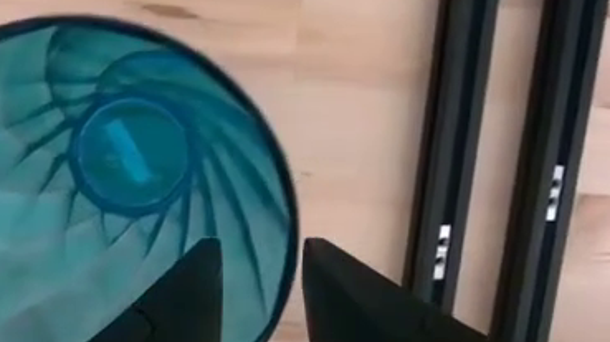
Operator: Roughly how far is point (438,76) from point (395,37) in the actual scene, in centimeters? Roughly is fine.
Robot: Roughly 3 centimeters.
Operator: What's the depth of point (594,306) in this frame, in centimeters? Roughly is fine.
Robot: Close to 33 centimeters.
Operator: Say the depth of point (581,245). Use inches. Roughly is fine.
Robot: I'd estimate 13 inches.
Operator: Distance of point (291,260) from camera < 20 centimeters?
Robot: no
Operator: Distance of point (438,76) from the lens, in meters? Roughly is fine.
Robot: Somewhere near 0.28 meters.
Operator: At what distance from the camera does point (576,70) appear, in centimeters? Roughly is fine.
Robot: The camera is 29 centimeters from point (576,70).
